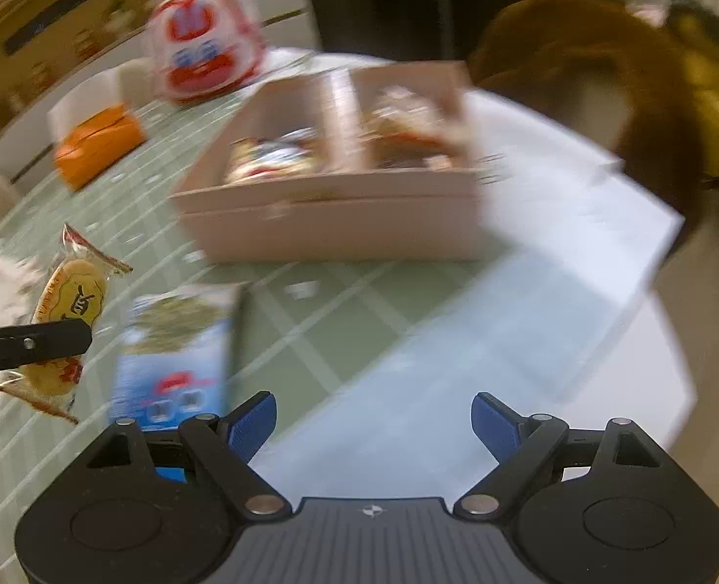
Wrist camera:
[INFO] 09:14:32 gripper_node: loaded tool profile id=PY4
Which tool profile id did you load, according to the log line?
The tool profile id I loaded is PY4.
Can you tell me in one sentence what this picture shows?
A table with a green checked covering holds a pink divided box of wrapped items and several colourful packets, with a small yellow packet held at the left and my black gripper in the foreground.
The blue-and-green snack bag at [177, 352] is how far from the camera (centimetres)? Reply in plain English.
It's about 20.0 cm away.
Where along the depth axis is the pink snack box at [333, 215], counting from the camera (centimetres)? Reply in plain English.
About 20.8 cm from the camera.
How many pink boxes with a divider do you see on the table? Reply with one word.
One
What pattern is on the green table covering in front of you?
It has a checked pattern of pale crossing lines.
